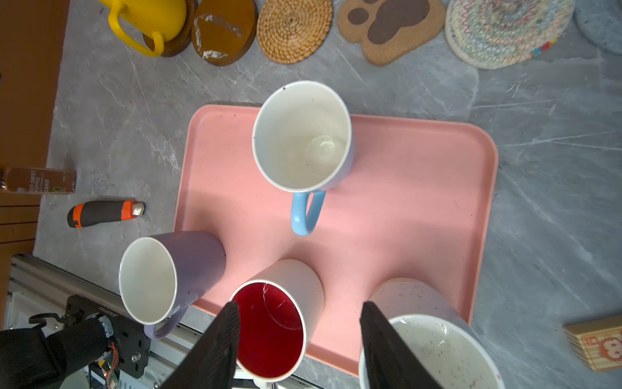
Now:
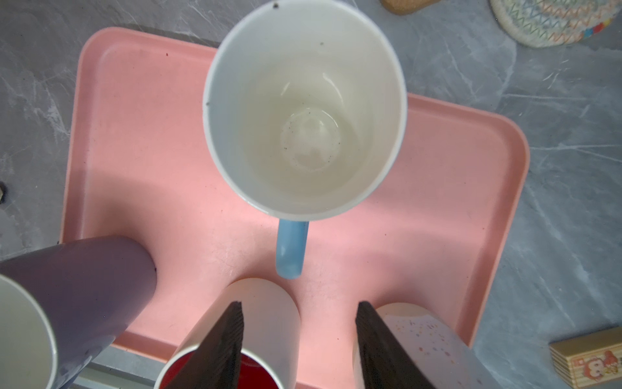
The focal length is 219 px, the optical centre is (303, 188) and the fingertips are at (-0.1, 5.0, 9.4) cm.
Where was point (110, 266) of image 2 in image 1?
[200, 245]
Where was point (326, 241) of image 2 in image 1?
[340, 231]
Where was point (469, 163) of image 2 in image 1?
[450, 163]
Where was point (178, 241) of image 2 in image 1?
[239, 234]
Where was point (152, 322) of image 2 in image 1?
[221, 293]
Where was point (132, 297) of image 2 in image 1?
[211, 269]
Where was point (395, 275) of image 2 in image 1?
[397, 256]
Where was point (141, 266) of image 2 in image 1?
[216, 251]
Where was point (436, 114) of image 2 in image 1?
[416, 129]
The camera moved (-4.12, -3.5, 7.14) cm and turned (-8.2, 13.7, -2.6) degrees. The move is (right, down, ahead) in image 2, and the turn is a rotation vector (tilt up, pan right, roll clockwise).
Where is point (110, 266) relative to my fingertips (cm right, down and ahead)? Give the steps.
In image 1: (200, 245)
Lens distortion: small
With the camera's turn undone = (200, 245) rotated by (8.2, -13.7, 2.6) degrees = (128, 212)
Shift in y = 212 - 266 = -54 px
Pixels from centre = 212 - 188 = 24 px
Depth = (focal length * move down - pixels from centre * move ahead) / shift = (219 * (-3.5) - 24 * 7.14) / (-54) = (-766.5 - 171.36) / (-54) = -937.86 / (-54) = 17.4 cm
Right of the camera ~ -15.3 cm
Down from the camera ~ 5.8 cm
Offset = (right, down, depth) - fingertips = (-15.3, 5.8, 17.4) - (-0.1, 5.0, 9.4) = (-15.2, 0.8, 8.0) cm
If I closed now, would that point be between the fingertips? no
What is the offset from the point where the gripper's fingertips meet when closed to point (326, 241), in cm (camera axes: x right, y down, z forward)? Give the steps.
In image 1: (340, 231)
Lens distortion: small
With the camera's turn undone = (340, 231) rotated by (8.2, -13.7, 2.6) degrees = (286, 199)
Shift in y = 199 - 241 = -42 px
Pixels from centre = 199 - 188 = 11 px
Depth = (focal length * move down - pixels from centre * move ahead) / shift = (219 * (-3.5) - 11 * 7.14) / (-42) = (-766.5 - 78.54) / (-42) = -845.04 / (-42) = 20.1 cm
Right of the camera ~ 2.1 cm
Down from the camera ~ 4.6 cm
Offset = (right, down, depth) - fingertips = (2.1, 4.6, 20.1) - (-0.1, 5.0, 9.4) = (2.2, -0.4, 10.7) cm
If I closed now, would that point be between the fingertips? no
